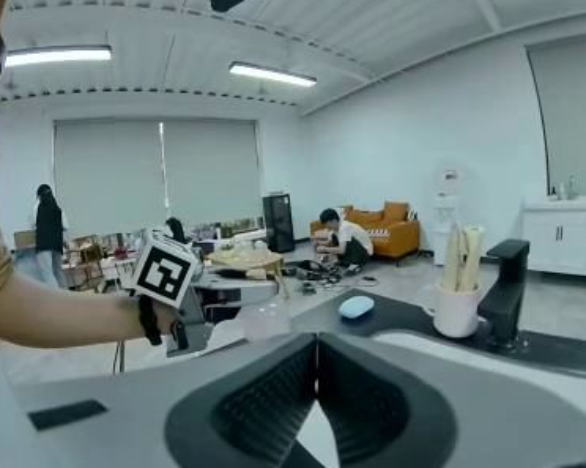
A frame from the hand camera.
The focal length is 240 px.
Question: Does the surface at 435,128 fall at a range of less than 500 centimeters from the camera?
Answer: yep

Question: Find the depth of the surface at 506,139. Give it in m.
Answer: 1.861 meters

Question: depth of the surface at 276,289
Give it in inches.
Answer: 13.6 inches

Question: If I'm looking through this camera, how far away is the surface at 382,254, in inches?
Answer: 113.9 inches

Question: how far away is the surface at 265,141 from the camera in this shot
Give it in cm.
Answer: 427.6 centimeters

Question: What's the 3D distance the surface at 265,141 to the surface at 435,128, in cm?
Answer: 293.9 centimeters

